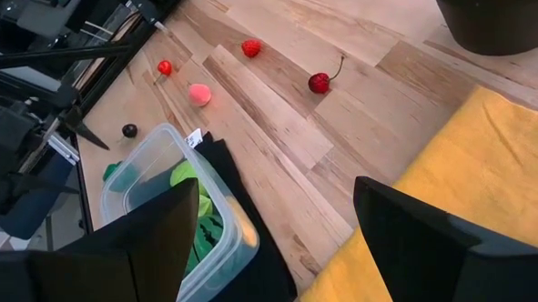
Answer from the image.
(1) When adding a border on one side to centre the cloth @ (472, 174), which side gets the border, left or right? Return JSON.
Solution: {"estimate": "right"}
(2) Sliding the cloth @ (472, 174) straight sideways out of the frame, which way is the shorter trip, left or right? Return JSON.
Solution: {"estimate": "right"}
